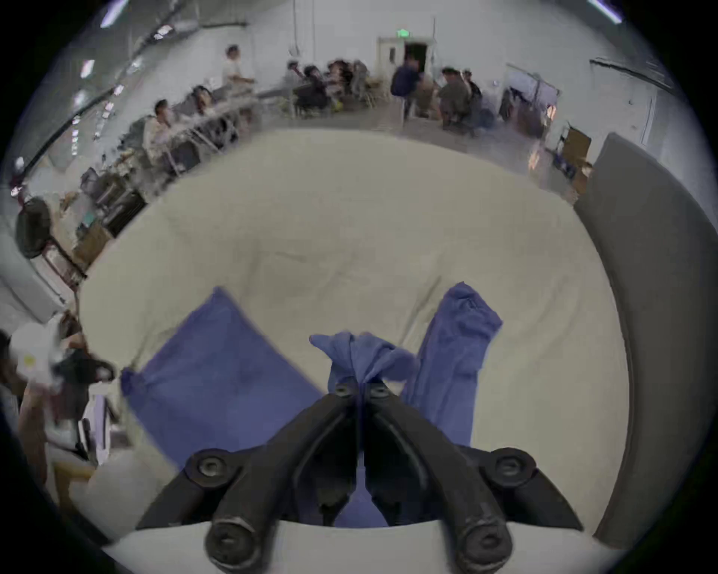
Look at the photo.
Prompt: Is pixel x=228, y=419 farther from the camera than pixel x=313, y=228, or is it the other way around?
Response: pixel x=313, y=228

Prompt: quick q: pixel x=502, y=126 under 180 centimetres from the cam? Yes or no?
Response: No

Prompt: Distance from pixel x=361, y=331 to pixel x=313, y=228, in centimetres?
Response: That's roughly 26.6 centimetres.

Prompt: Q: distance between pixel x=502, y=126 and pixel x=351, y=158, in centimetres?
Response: ~587.2 centimetres

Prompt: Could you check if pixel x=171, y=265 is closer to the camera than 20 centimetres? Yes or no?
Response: No

